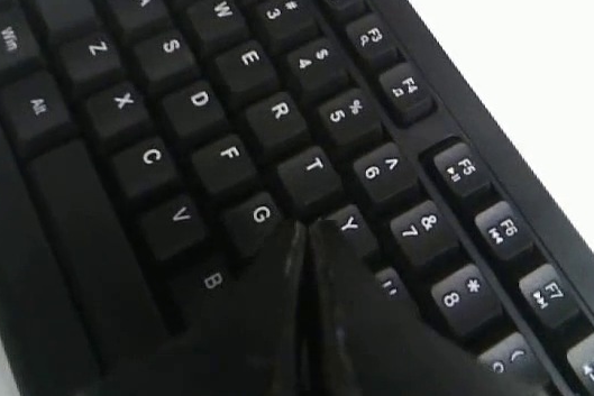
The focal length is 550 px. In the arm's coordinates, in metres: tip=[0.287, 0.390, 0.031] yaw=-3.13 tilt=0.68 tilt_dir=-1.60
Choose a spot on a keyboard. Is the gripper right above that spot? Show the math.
Keyboard: at (185, 67)
Going straight down, the gripper lands at: (300, 294)
Error right in the picture ≈ -0.033 m
Error up in the picture ≈ 0.063 m
Picture right, in the arm's axes = (cos(yaw), sin(yaw)) = (cos(-3.13), sin(-3.13)) = (-1.000, -0.012)
Picture up, in the arm's axes = (-sin(yaw), cos(yaw)) = (0.012, -1.000)
Move = error right × picture right + error up × picture up = -0.033 × (-1.000, -0.012) + 0.063 × (0.012, -1.000) = (0.034, -0.063) m
New position = tip + move = (0.287, 0.390) + (0.034, -0.063) = (0.321, 0.327) m
Length of the move = √(0.034² + (-0.063)²) = 0.072 m
Lined up (within 0.02 m)? 0.072 ≥ 0.02, so no
